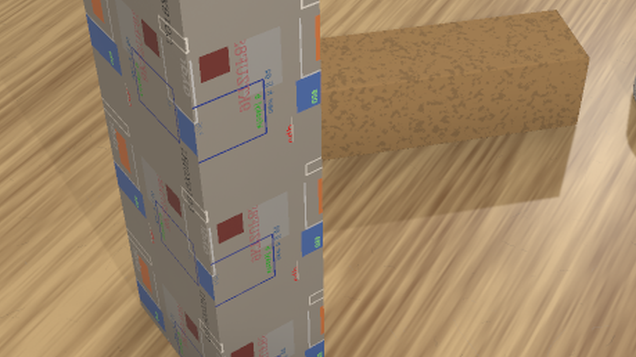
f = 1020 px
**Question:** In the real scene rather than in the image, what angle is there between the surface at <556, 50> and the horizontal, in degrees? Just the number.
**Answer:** 0

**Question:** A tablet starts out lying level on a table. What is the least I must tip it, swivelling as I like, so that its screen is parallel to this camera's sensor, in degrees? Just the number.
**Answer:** 48

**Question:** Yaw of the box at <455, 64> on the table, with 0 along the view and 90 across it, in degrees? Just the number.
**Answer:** 79

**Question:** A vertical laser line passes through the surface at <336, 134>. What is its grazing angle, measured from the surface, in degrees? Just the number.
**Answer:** 0

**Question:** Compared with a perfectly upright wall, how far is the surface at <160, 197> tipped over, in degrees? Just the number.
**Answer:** 0

